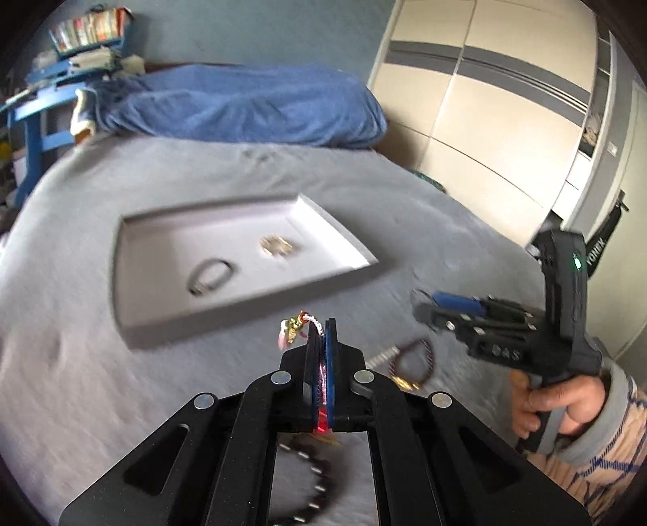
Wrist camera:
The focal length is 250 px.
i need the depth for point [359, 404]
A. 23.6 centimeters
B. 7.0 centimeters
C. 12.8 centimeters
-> B.
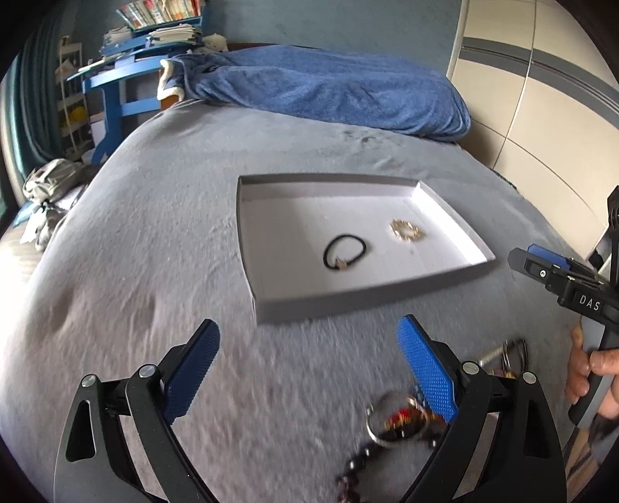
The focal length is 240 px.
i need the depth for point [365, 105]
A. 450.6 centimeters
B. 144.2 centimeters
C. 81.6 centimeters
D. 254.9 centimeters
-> C.
